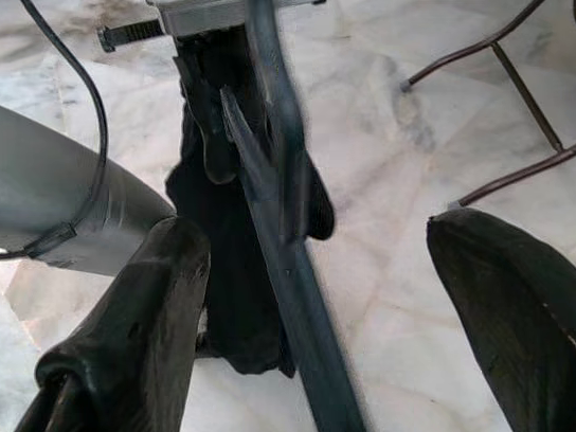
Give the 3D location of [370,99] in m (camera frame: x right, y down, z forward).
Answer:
(0.219, -0.314, 1.135)

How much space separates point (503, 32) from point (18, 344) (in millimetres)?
1260

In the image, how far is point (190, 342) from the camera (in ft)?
0.273

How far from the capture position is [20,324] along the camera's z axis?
2.704 feet

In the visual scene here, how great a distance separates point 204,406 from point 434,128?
81.9 cm

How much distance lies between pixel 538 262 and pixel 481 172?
3.260 ft

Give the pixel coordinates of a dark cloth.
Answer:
[237, 283]

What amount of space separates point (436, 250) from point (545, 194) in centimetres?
98.0

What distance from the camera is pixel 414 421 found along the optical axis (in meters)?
0.714

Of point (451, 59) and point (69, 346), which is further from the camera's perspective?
point (451, 59)

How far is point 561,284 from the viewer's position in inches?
2.60

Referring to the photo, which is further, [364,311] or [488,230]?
[364,311]

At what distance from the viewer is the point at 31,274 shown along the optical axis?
2.880 ft

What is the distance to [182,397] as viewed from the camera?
0.082 meters

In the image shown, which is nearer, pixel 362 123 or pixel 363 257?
pixel 363 257

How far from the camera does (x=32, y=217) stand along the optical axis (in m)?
0.261

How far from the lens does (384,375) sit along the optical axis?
0.759 meters

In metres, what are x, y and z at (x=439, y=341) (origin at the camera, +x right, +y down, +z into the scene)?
(0.280, 0.232, 0.782)
